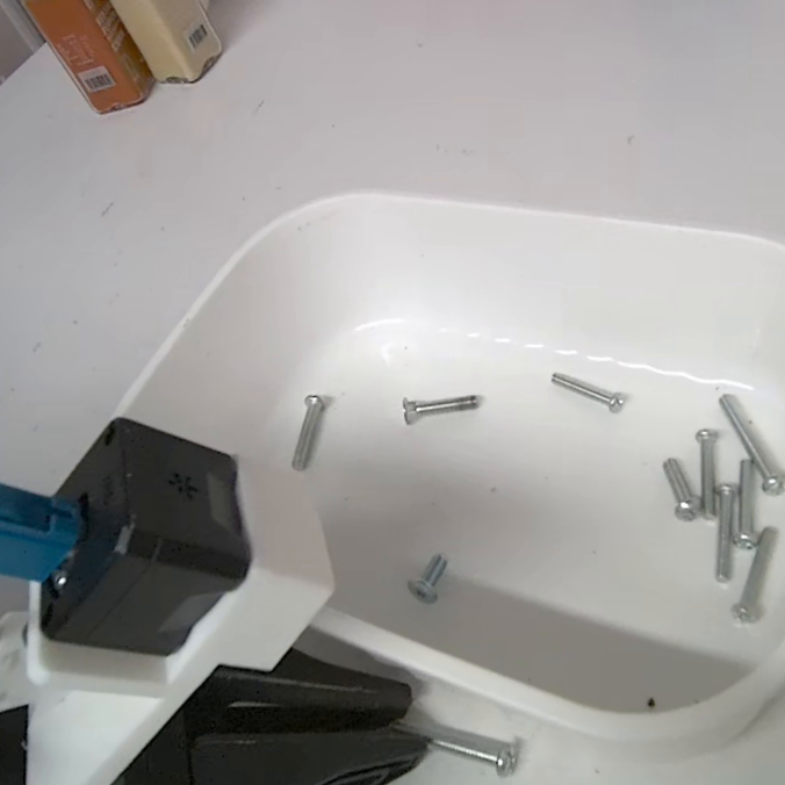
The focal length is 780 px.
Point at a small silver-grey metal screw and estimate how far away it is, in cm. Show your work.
Pixel: (762, 555)
Edges: (742, 622), (776, 530)
Size in pixels = sqrt((776 - 742)^2 + (622 - 530)^2) = 98 px
Real size ≈ 3.3 cm
Depth = focal length * real size / size in pixels = 780 * 3.3 / 98 = 26.3 cm
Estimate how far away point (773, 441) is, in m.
0.29
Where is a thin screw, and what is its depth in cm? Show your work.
Pixel: (770, 477)
Edges: (720, 404), (783, 492)
Size in pixels = sqrt((783 - 720)^2 + (492 - 404)^2) = 108 px
Real size ≈ 4.0 cm
Depth = focal length * real size / size in pixels = 780 * 4.0 / 108 = 28.9 cm
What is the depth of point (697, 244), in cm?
27.8
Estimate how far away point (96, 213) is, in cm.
50.1
